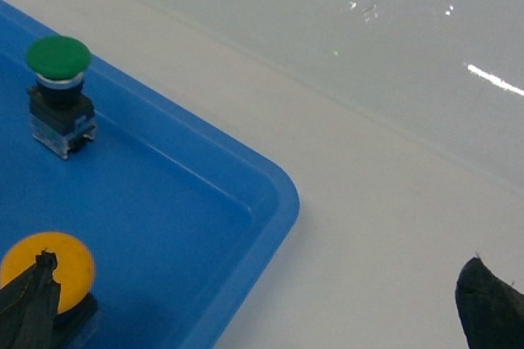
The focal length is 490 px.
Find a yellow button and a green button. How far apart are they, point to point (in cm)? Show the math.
Yellow button: pixel (76, 270), depth ≈ 20.0 cm
Green button: pixel (56, 56), depth ≈ 28.4 cm
Difference across the image ≈ 11.2 cm
Depth difference = 28.4 - 20.0 = 8.4 cm
Straight-line distance = √(difference across the image² + depth difference²) = √(11.2² + 8.4²) = 14.0 cm
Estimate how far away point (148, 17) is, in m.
0.473
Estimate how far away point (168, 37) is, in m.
0.457
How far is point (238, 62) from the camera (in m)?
0.452
